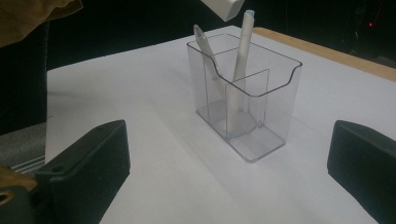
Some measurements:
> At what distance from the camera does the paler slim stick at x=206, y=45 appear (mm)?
237mm
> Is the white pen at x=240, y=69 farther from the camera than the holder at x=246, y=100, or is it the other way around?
the white pen
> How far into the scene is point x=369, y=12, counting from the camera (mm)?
1563mm
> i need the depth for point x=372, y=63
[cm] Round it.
45cm
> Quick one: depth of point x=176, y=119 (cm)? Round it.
32cm
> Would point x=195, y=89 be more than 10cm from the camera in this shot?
yep
